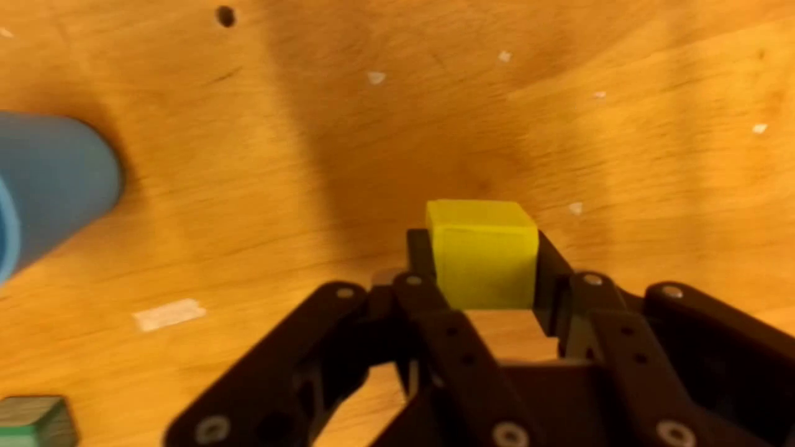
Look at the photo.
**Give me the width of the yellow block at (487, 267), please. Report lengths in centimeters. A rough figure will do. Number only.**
3

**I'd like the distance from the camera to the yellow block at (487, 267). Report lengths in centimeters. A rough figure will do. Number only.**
15

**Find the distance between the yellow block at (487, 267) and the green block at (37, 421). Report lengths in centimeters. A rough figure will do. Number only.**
29

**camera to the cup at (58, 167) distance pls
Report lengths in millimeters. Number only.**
193

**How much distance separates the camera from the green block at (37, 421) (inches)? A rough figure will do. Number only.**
11

